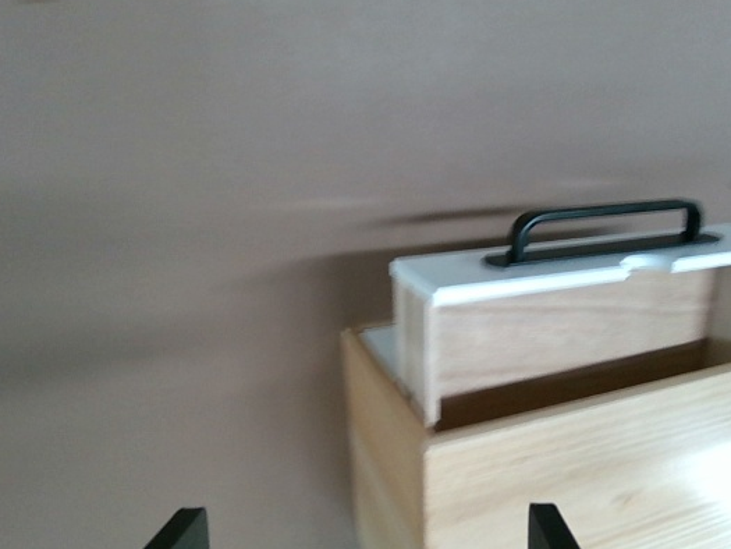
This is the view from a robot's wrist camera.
**Question:** Work out how much the end effector should move sideways and vertically to point at the handle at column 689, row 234. I need it in mm. A rough figure will do.
**Answer:** right by 231 mm, up by 99 mm

**Question:** distance camera the handle
I need it in mm. A rough figure will do.
**Answer:** 416 mm

